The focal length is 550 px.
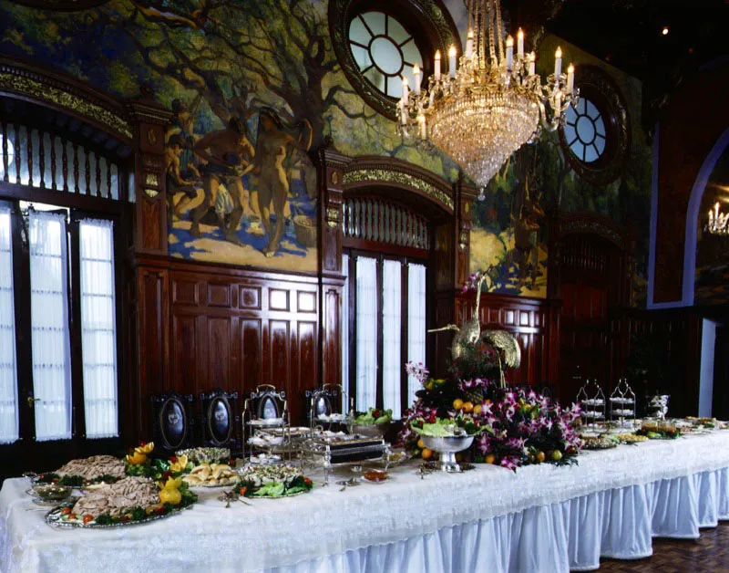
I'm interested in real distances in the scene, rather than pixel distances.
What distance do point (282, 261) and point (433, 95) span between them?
3.24 metres

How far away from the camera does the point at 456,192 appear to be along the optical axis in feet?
32.6

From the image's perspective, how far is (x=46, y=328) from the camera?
647 cm

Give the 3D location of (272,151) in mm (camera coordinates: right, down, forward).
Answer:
(-1284, -1897, 7738)

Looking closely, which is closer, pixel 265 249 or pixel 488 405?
pixel 488 405

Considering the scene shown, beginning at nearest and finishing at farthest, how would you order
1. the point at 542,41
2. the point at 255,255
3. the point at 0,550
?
the point at 0,550, the point at 255,255, the point at 542,41

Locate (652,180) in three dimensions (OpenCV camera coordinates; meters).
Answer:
(7.08, -2.61, 13.55)

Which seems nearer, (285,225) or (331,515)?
(331,515)

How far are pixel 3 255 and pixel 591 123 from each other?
39.3ft

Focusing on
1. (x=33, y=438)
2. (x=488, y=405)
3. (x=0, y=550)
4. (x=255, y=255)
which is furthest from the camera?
(x=255, y=255)

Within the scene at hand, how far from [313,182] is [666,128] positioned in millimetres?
9868

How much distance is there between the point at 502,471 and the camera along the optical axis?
4141 millimetres

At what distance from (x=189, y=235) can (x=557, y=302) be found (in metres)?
7.93

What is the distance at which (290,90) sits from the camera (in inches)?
311

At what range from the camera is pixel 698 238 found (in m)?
12.5

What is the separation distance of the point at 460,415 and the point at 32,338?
200 inches

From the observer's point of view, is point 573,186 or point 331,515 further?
point 573,186

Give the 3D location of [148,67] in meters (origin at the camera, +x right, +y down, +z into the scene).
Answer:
(-2.64, -2.66, 6.74)

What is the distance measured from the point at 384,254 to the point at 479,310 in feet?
7.16

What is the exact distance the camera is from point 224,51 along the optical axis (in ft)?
24.0

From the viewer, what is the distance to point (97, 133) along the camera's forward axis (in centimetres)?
653

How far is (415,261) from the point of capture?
10172 mm

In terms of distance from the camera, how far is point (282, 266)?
25.8ft
